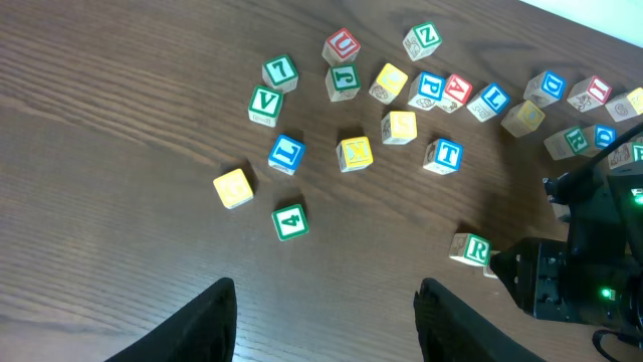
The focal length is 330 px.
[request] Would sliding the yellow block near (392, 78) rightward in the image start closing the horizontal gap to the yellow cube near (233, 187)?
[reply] No.
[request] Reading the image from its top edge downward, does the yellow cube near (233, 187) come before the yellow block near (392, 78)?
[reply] No.
